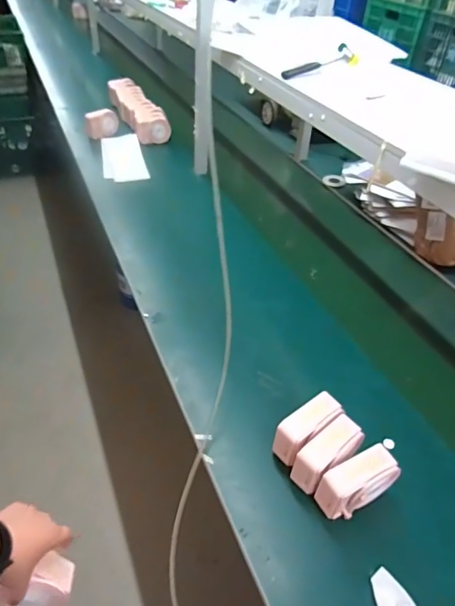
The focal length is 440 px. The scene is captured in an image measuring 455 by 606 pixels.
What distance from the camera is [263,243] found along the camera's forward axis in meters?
1.30

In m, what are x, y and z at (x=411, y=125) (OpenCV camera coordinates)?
(0.380, -0.368, 0.915)

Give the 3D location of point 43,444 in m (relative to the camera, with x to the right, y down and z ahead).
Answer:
(-0.678, 0.520, 1.624)

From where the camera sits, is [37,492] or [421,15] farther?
[421,15]

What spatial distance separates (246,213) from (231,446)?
2.678 feet

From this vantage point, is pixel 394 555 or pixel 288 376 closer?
pixel 394 555

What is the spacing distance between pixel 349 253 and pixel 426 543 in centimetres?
88.2

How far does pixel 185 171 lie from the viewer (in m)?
1.70

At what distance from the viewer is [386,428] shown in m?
0.88

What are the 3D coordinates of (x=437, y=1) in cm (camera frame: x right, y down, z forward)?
(91.6, -131.5, 192.6)

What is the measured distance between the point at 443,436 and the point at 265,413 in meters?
0.35

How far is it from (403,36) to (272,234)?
1482mm

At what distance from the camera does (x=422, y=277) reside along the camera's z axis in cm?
143.4

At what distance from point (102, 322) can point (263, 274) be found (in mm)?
1014

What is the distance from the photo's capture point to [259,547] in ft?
2.31

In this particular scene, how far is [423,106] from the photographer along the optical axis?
0.96 m

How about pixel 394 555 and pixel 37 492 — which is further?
pixel 37 492

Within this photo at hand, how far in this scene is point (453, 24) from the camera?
6.184ft

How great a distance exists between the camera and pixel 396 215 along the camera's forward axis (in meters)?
1.40

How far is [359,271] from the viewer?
1.29 meters

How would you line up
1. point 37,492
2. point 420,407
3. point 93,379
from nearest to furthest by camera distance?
point 420,407 < point 37,492 < point 93,379

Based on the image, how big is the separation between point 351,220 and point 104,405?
4.200ft

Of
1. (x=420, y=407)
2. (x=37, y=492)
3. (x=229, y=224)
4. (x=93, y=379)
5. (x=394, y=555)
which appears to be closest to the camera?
(x=394, y=555)
